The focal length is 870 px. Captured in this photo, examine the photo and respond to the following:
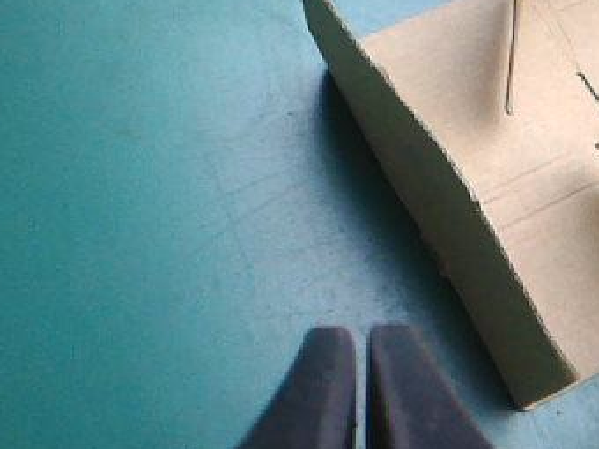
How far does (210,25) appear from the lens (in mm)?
398

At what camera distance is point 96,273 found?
1.188ft

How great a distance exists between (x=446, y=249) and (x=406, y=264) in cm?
2.6

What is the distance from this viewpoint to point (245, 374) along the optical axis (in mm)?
347

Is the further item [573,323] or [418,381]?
[573,323]

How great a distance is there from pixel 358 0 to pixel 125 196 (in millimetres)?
139

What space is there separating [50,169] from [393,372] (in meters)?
0.303

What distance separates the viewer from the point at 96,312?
14.05 inches

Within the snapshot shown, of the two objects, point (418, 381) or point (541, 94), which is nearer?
point (418, 381)

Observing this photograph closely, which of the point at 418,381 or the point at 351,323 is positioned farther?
the point at 351,323

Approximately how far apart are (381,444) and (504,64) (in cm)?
31.5

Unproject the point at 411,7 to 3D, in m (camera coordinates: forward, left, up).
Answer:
(0.397, -0.052, 0.101)

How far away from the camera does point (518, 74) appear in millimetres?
380

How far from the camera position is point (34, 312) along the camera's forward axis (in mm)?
358

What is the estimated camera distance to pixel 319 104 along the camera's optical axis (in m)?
0.383

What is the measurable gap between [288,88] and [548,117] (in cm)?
11.6

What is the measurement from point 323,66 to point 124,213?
0.356ft

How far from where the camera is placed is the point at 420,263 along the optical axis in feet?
1.174

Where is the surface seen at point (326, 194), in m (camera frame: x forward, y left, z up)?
(0.369, -0.012, 0.013)

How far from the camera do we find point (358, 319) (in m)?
0.351

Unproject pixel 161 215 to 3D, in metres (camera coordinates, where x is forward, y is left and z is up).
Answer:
(0.369, 0.057, 0.004)
